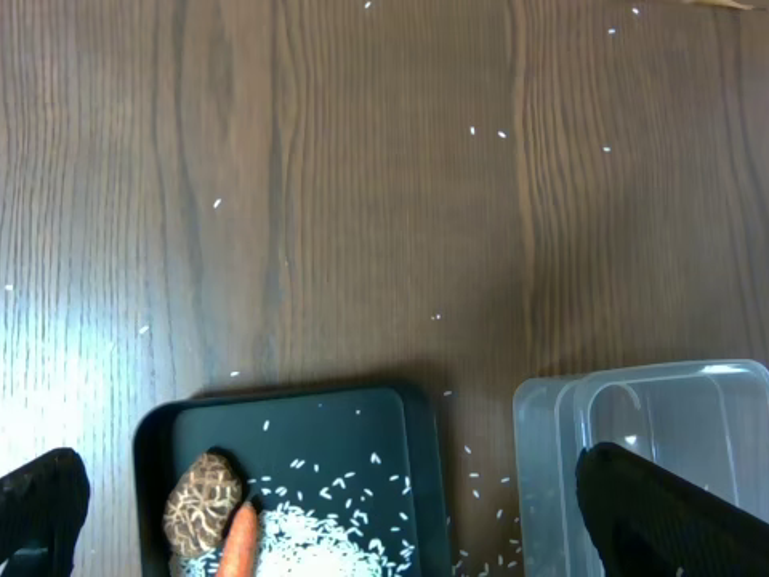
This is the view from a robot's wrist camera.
How far off is the black tray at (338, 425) from whoever took this picture, in millimeters? Answer in JSON. -> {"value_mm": 364}
How far left or right should I steer the arm to line up with the black tray, in millimeters? Answer in JSON. Use signs: + is left. -> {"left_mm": -4}
